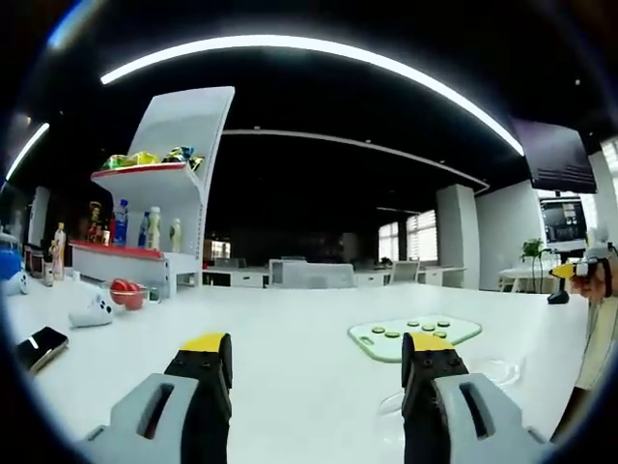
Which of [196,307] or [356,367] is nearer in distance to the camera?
[356,367]

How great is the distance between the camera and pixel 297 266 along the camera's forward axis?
3.972 ft

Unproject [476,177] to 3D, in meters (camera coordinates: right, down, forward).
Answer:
(3.664, -1.319, 3.432)

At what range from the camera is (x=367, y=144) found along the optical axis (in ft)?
9.073

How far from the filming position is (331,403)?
0.167 m

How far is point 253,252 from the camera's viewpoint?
4119 millimetres

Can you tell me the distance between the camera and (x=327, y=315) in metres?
0.562

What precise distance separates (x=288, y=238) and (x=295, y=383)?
419.1cm

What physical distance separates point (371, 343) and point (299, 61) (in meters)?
2.464

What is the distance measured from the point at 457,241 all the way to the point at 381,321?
4.367 m

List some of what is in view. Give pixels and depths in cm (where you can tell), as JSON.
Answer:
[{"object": "phone", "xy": [39, 348]}, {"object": "white toy", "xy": [92, 311]}, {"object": "clear petri dish", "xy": [497, 369]}, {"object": "pale green cutting board", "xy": [390, 346], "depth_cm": 31.0}, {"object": "red bowl", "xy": [122, 295]}]

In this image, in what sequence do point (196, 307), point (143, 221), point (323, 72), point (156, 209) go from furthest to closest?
1. point (323, 72)
2. point (143, 221)
3. point (156, 209)
4. point (196, 307)

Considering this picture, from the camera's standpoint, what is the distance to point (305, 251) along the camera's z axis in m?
4.385

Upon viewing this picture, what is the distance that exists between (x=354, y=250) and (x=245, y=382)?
461.4cm

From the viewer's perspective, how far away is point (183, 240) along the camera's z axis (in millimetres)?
885

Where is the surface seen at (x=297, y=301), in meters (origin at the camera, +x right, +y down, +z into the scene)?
(-0.069, 0.259, 0.776)

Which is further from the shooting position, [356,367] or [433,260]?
[433,260]

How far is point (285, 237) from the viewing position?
4.351m
